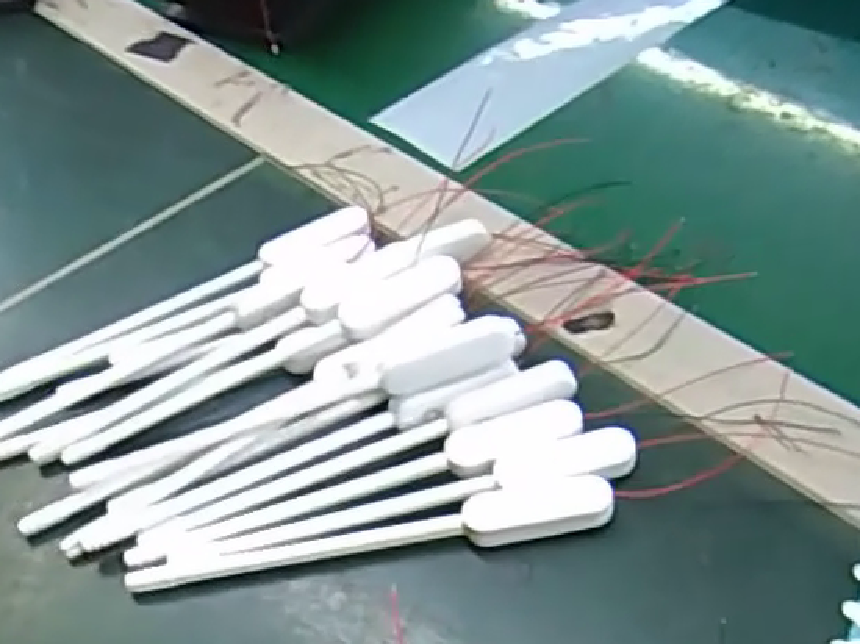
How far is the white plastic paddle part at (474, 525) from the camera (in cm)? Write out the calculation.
Endpoints: (125, 580), (614, 497)
True span ≈ 14.8 cm
Span in pixels = √((614 - 125)² + (580 - 497)²) = 496 px
Focal length ≈ 1030 px
Depth = focal length × true span / span in pixels = 1030 × 14.8 / 496 = 30.7 cm
